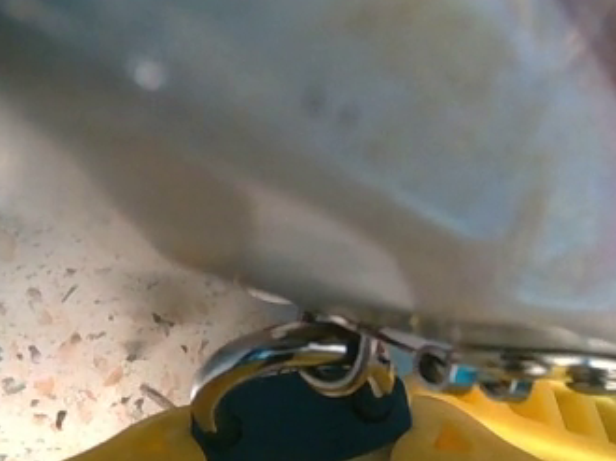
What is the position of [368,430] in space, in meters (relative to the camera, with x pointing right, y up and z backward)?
(0.007, -0.023, -0.084)

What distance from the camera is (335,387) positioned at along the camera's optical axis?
0.085 meters

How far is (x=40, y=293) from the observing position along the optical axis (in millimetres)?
123

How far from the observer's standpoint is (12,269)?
0.118 m

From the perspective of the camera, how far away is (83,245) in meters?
0.128

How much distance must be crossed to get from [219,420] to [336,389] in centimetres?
1.4

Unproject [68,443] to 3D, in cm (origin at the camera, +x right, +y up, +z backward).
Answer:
(-4.4, -3.9, -13.5)

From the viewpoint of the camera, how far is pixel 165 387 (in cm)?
15.1

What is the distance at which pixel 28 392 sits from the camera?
126 millimetres

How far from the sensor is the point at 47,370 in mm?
128

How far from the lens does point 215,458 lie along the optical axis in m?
0.080

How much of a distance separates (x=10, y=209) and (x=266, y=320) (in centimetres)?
7.1

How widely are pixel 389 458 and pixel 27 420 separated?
0.251 ft

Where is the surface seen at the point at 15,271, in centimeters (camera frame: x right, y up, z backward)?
(-4.8, -0.7, -11.9)

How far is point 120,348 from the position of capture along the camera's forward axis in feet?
0.457
